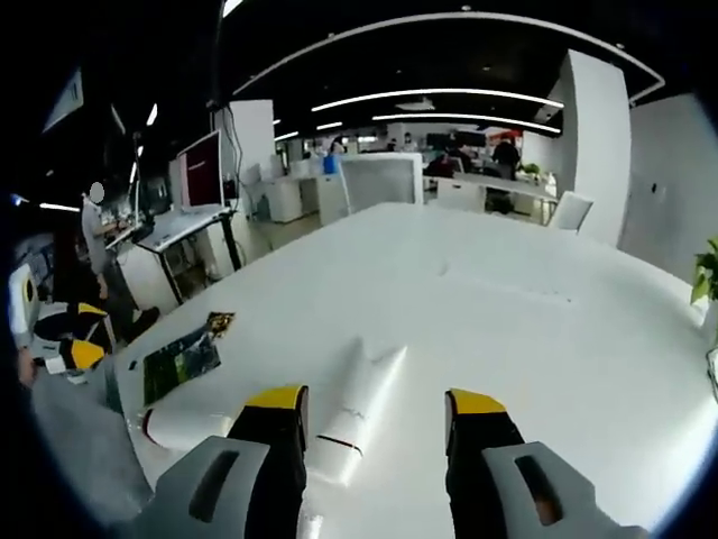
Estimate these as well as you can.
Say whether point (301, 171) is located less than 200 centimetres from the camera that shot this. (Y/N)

N

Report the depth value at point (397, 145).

462.5 centimetres

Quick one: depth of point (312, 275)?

47.9 centimetres

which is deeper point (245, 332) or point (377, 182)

point (377, 182)

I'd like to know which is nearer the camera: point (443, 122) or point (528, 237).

point (528, 237)

